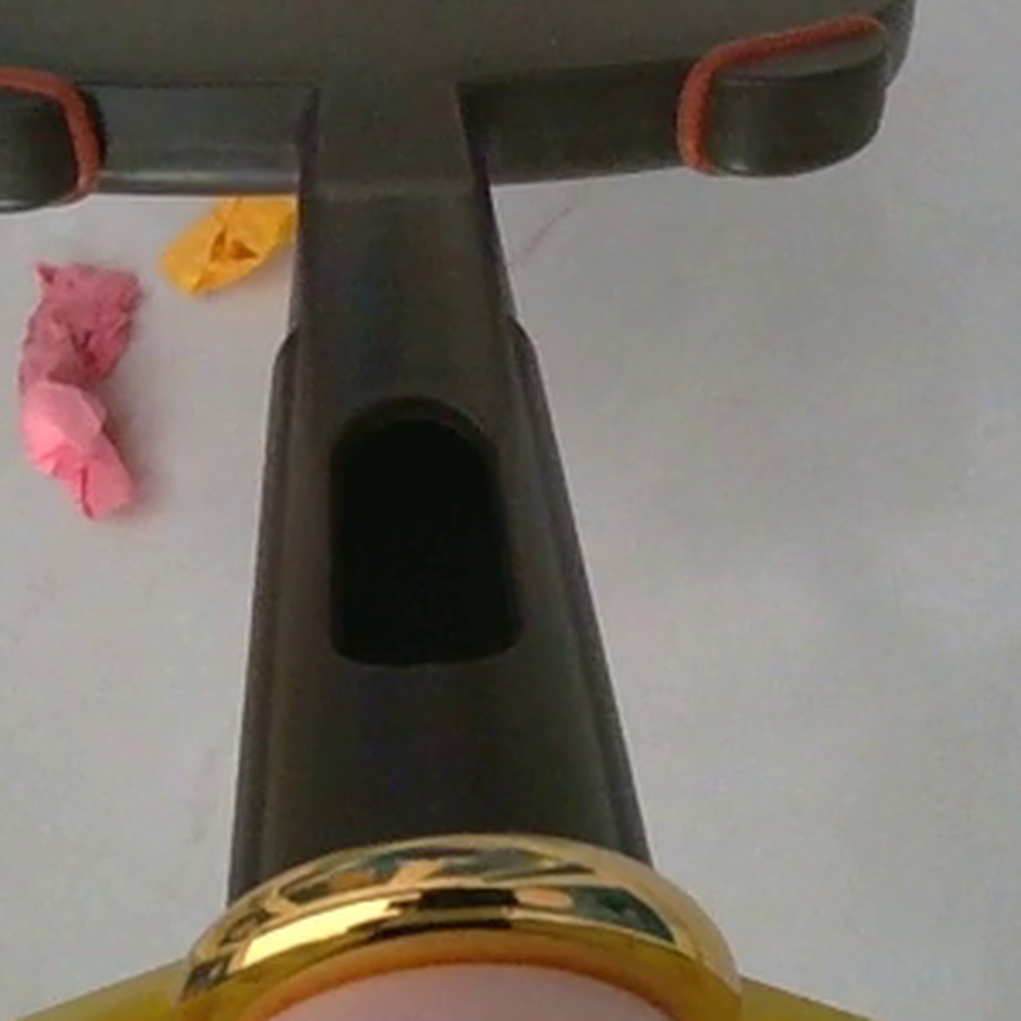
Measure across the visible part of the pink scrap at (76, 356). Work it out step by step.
Actual size ≈ 6.6 cm
Edge pixels: (72, 494), (80, 266)
Size in the image = √((80 - 72)² + (494 - 266)²) = 228 px
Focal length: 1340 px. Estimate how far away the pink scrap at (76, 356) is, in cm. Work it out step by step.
Distance = focal length · actual size / size in the image = 1340 · 6.6 / 228 = 38.8 cm
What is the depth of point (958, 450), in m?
0.301
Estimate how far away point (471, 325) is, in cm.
11.0
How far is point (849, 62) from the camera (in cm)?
14.6
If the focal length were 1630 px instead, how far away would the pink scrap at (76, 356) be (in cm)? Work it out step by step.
Distance = focal length · actual size / size in the image = 1630 · 6.6 / 228 = 47.2 cm
